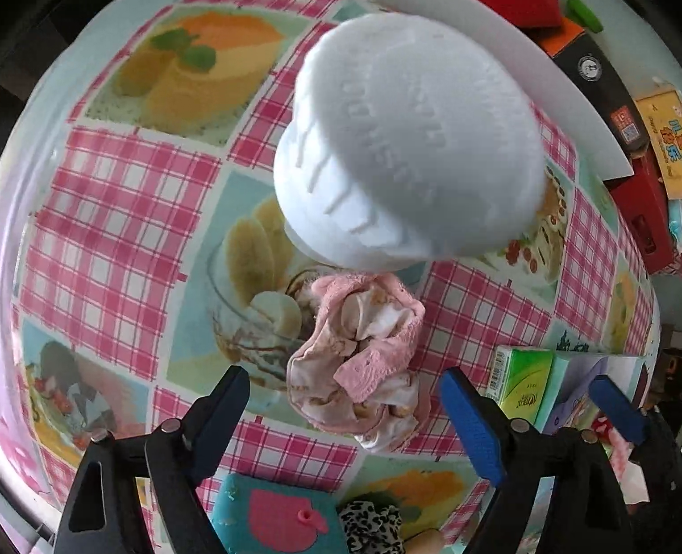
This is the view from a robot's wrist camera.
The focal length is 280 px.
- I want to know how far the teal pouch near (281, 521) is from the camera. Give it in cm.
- It's roughly 9 centimetres from the lens.
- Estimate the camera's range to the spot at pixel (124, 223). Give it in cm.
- The depth is 11 centimetres.
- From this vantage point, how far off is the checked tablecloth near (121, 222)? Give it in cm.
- The checked tablecloth near (121, 222) sits about 11 centimetres away.
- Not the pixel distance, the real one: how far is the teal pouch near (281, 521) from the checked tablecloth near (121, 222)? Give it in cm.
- About 17 centimetres, straight-line.
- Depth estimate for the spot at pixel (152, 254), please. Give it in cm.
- It's 11 centimetres away.
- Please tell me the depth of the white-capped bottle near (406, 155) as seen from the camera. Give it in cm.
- Maybe 3 centimetres.
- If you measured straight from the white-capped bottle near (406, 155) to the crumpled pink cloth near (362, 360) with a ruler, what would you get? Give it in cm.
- 10 centimetres
